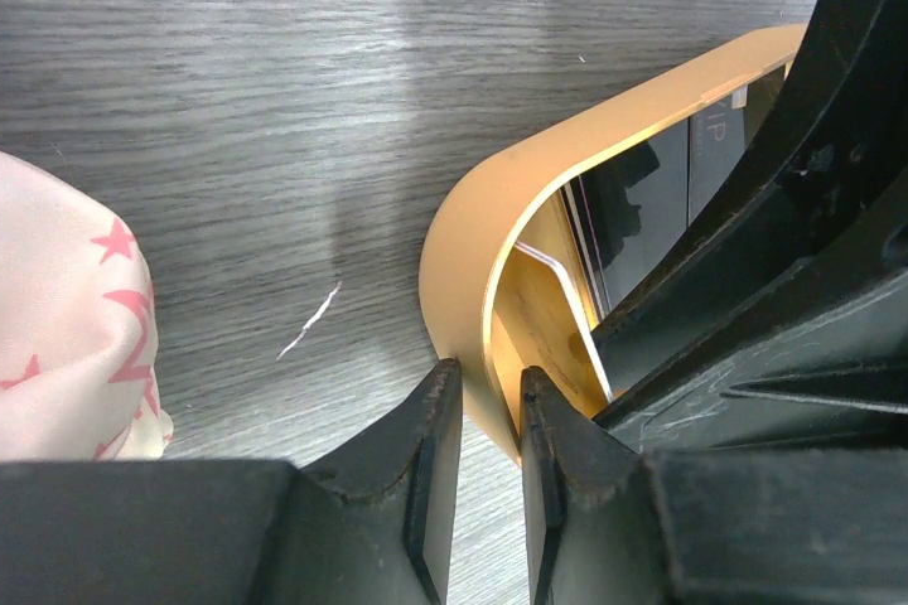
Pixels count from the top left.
depth to the pink star-patterned cloth at [37, 314] - 8.1 cm
lateral move to align with the pink star-patterned cloth at [37, 314] - left by 6.7 cm
